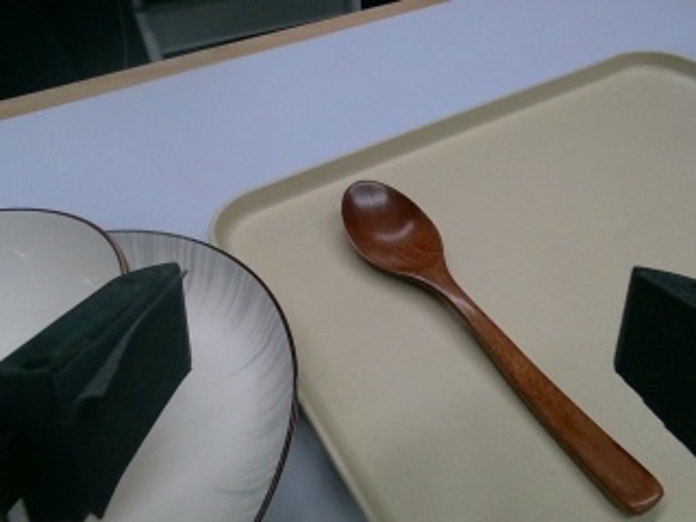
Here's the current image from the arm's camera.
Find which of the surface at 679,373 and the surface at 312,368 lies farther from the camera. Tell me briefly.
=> The surface at 312,368 is the farther one.
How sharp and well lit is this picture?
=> The picture is slightly soft and grainy, with fairly dim, cool lighting.
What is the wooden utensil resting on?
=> A beige tray
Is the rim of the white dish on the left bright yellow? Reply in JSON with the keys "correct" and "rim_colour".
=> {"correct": false, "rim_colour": "dark brown"}
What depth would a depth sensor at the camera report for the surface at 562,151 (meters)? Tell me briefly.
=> About 0.337 metres.
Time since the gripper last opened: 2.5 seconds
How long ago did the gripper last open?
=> 2.5 seconds ago
